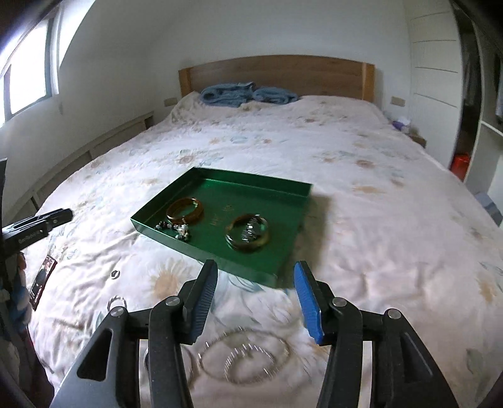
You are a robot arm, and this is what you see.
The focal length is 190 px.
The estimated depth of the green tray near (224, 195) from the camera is 410 millimeters.
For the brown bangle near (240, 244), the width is 69 millimeters.
